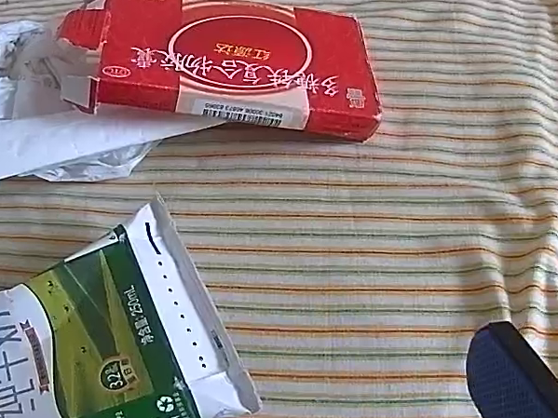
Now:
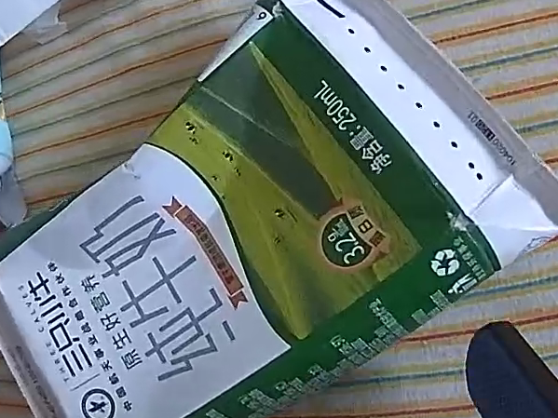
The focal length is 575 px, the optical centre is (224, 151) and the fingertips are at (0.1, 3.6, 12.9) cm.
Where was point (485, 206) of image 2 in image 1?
[200, 382]
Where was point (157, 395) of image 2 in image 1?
out of view
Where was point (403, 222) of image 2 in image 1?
[149, 375]
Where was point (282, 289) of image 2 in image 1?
[70, 390]
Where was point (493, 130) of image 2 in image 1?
[222, 344]
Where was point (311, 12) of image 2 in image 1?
[141, 245]
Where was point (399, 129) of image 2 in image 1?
[164, 326]
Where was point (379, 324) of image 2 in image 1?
out of view
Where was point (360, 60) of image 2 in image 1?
[158, 281]
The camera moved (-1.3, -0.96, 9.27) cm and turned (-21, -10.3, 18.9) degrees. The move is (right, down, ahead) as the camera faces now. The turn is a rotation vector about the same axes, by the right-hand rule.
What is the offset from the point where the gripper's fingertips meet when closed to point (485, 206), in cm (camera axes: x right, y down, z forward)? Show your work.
Match in image 1: (200, 382)
Lens distortion: too large to triangulate
Depth by eye ≈ 11.0 cm
Right of the camera ≈ 5.4 cm
Down from the camera ≈ 1.1 cm
Offset = (right, down, depth) - fingertips = (5.4, 1.1, 11.0) - (0.1, 3.6, 12.9) = (5.3, -2.5, -1.9) cm
Is that point where the fingertips would close? no
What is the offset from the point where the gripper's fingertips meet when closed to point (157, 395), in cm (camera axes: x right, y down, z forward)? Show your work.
Match in image 1: out of view, so can't triangulate
Depth by eye ≈ 12.7 cm
Right of the camera ≈ -1.6 cm
Down from the camera ≈ 5.8 cm
Offset = (right, down, depth) - fingertips = (-1.6, 5.8, 12.7) - (0.1, 3.6, 12.9) = (-1.7, 2.2, -0.2) cm
Is that point where the fingertips would close? no
